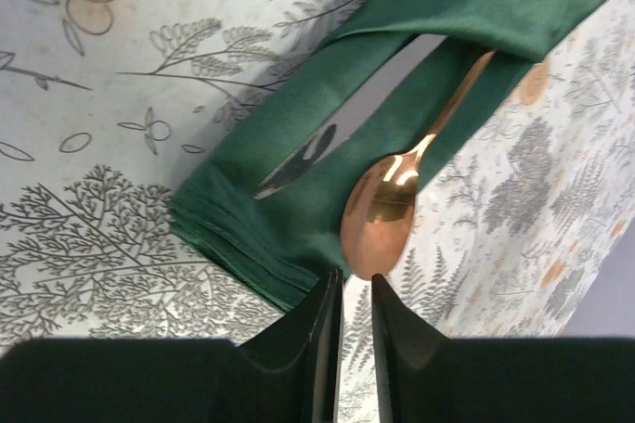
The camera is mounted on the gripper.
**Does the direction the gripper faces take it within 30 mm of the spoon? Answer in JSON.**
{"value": true}

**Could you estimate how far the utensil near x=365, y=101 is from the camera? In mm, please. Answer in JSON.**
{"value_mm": 144}

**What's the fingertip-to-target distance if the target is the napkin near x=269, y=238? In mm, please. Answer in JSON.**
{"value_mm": 34}

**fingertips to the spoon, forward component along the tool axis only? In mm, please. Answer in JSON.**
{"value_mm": 34}

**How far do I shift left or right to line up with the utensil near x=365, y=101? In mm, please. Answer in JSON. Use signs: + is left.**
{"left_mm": -4}

